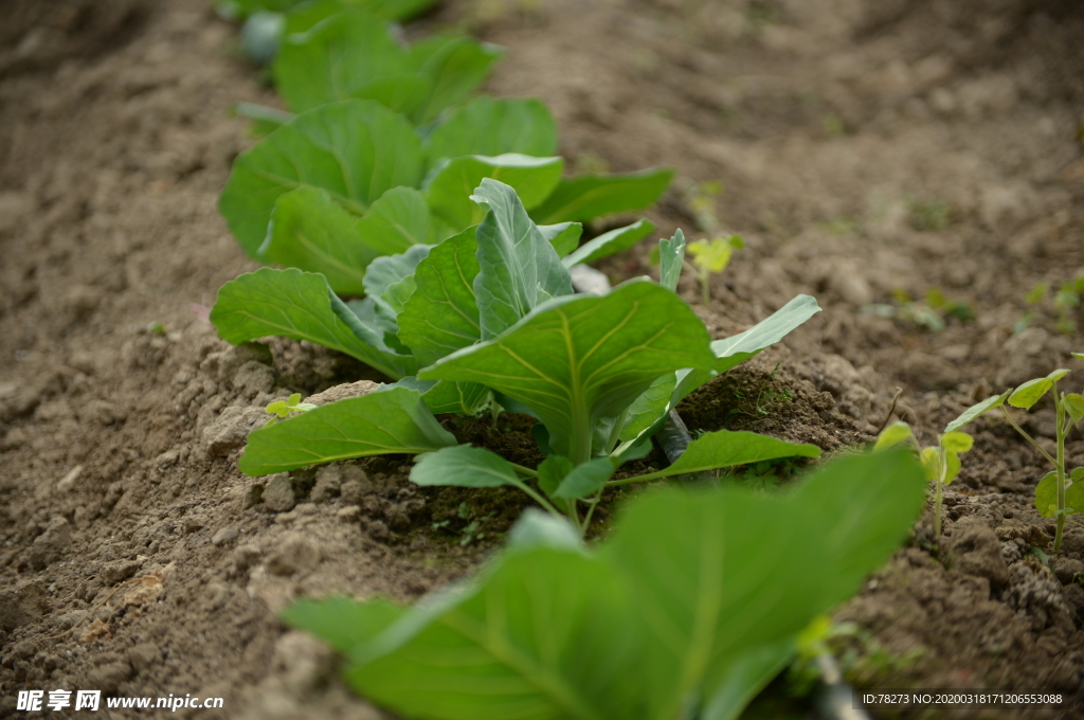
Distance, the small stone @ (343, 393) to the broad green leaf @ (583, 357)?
Around 122mm
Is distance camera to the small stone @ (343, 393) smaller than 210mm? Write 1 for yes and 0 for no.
0
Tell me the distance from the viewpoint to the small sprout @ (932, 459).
Around 338mm
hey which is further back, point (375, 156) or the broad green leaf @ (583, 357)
Point (375, 156)
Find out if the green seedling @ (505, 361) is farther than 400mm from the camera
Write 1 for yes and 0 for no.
0
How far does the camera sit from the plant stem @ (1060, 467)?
Around 366mm
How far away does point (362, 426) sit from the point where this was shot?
Around 345mm
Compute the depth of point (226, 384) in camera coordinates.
Around 447mm
